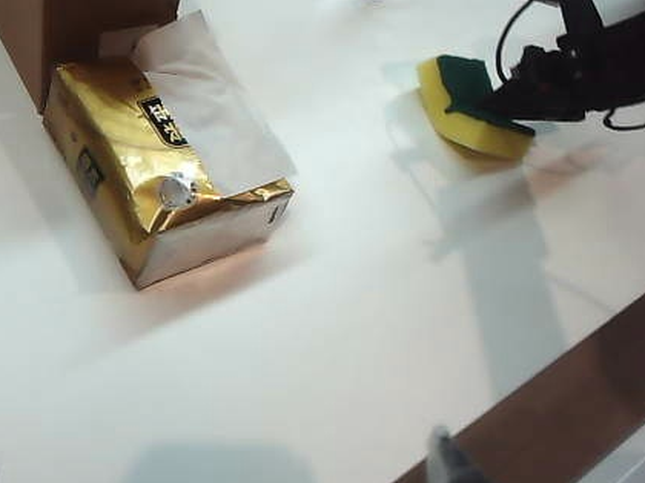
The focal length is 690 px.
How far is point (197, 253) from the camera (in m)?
0.418
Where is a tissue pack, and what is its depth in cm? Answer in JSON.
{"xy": [162, 212], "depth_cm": 38.2}
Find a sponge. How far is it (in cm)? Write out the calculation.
Pixel: (455, 82)
Edge pixels: (432, 59), (505, 158)
Apparent span = √((505 − 432)² + (158 − 59)²) = 123 px
Real span ≈ 10.3 cm
Distance from the camera = focal length × real span / apparent span = 690 × 10.3 / 123 = 57.8 cm
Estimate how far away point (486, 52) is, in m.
0.683
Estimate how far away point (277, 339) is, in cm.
42.1
